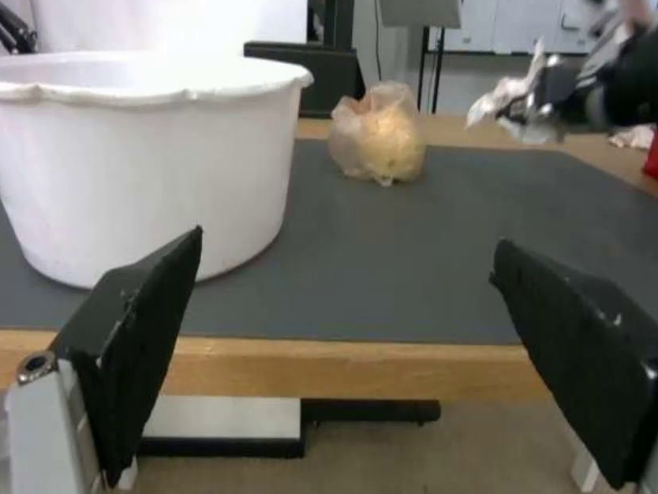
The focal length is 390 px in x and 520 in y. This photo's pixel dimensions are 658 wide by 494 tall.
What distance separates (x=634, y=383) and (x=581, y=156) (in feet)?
1.963

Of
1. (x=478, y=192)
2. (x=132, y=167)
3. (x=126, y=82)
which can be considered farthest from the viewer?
(x=478, y=192)

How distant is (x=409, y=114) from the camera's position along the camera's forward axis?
40.0 centimetres

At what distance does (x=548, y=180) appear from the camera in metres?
0.434

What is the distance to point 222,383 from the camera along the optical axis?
0.661 feet

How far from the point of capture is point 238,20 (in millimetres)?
777

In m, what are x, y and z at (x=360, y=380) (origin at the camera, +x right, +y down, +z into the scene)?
(0.017, 0.053, 0.204)

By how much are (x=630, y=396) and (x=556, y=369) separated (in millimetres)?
22

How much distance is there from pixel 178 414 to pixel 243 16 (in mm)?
842

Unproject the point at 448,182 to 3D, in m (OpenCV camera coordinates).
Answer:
(0.129, -0.052, 0.416)

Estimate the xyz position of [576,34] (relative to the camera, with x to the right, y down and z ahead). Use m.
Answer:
(1.829, -1.180, 2.866)

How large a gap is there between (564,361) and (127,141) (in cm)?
18.8

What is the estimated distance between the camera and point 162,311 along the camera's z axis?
10.0 centimetres

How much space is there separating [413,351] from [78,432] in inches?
6.39

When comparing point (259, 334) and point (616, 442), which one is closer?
point (616, 442)

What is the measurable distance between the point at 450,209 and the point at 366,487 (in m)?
0.894

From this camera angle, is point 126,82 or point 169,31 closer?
point 126,82

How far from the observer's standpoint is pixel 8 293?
0.216 metres

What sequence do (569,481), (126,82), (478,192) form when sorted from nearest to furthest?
1. (126,82)
2. (478,192)
3. (569,481)

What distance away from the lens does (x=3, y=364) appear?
0.636ft

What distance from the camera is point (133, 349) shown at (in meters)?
0.086

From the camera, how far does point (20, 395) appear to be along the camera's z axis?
0.066 m

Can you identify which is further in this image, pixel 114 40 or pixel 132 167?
pixel 114 40
